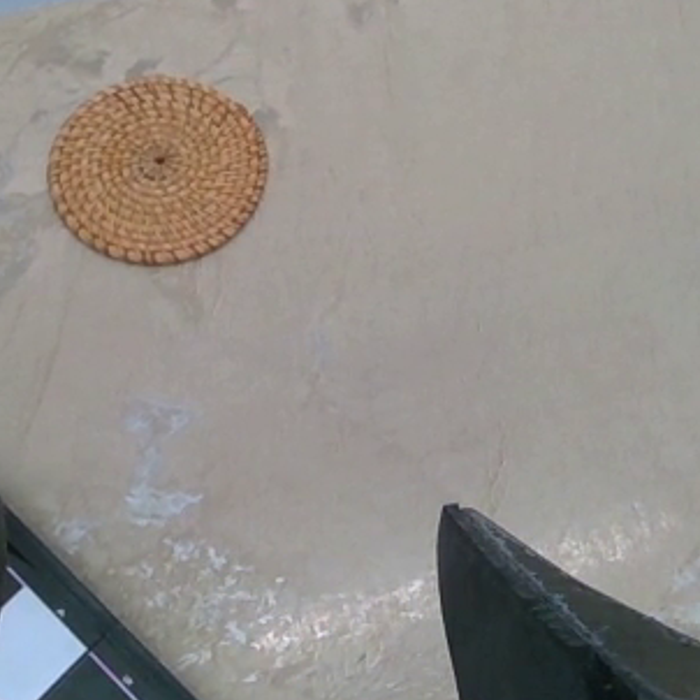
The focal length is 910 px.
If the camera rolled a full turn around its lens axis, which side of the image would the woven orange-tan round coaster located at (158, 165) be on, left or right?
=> Left
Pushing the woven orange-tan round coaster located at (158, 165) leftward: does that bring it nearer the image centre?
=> No
